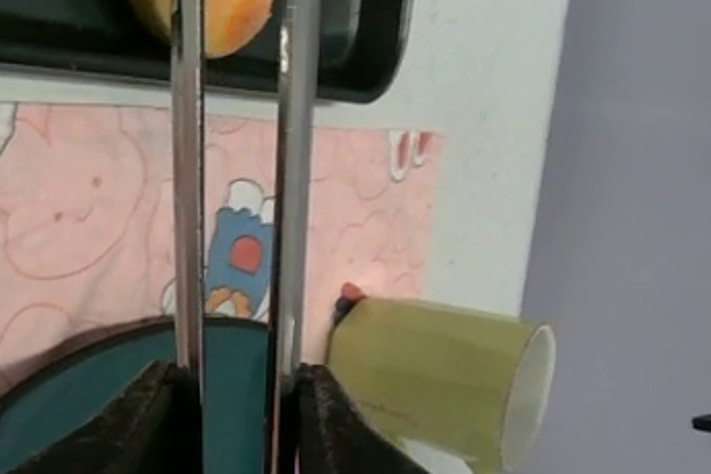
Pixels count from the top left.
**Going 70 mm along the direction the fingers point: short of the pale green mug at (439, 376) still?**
Yes.

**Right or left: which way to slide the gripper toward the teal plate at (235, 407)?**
Left.

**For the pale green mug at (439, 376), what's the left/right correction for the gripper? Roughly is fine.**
Right 9 cm.

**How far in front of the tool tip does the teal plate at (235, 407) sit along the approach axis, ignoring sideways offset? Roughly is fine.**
Approximately 11 cm.

